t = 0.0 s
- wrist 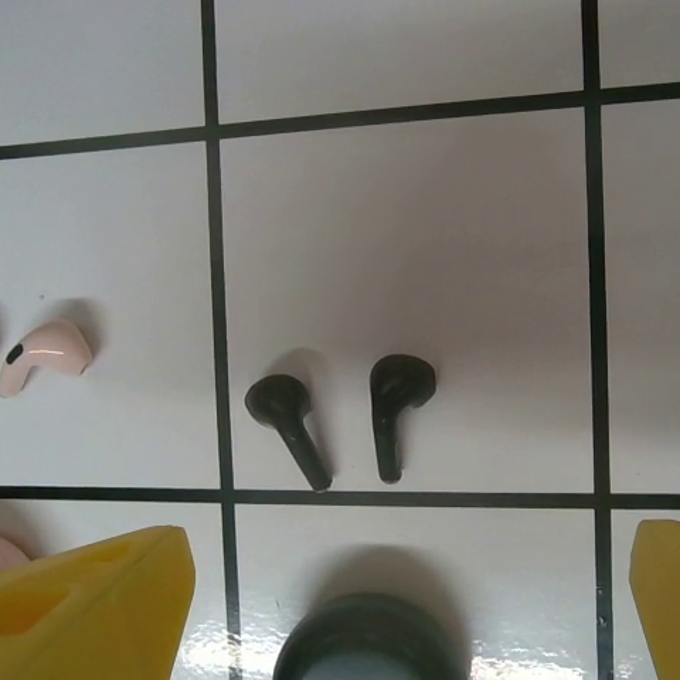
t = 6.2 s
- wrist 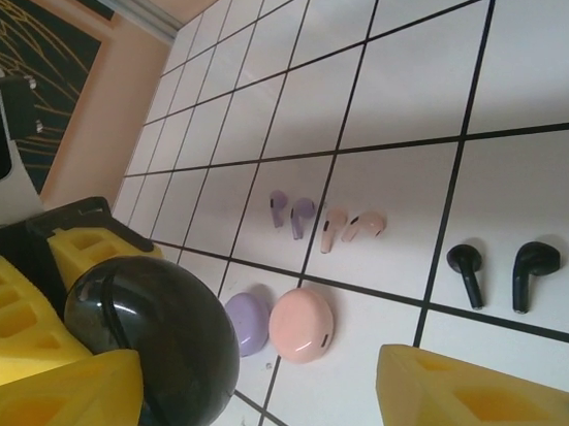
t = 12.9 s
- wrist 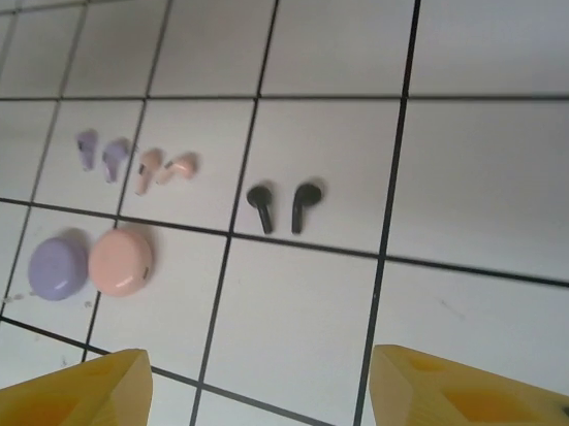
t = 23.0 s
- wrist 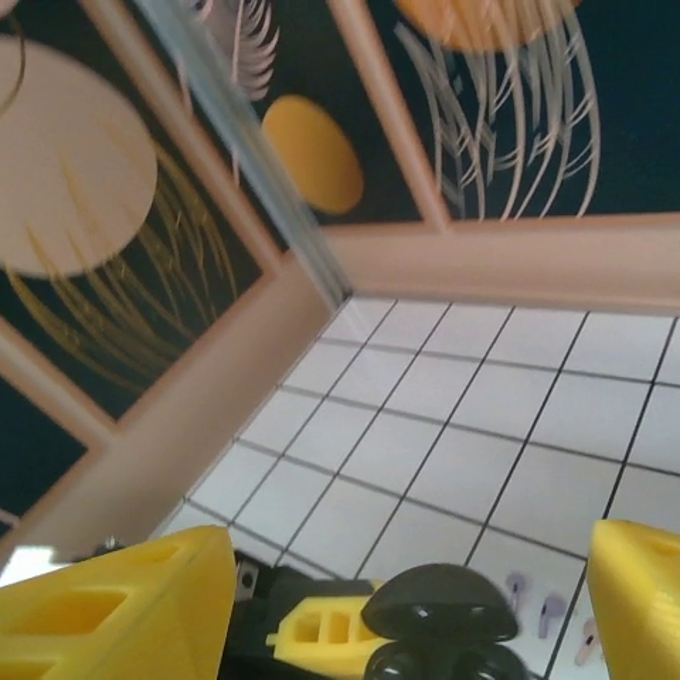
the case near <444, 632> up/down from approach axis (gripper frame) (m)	down 0.08
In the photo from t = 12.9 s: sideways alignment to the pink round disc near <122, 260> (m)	left 0.09
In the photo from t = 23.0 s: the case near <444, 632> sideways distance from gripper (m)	right 0.01
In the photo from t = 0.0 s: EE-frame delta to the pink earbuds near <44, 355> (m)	left 0.10, up 0.00, forward 0.06
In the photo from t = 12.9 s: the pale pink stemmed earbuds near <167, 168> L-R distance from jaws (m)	left 0.06
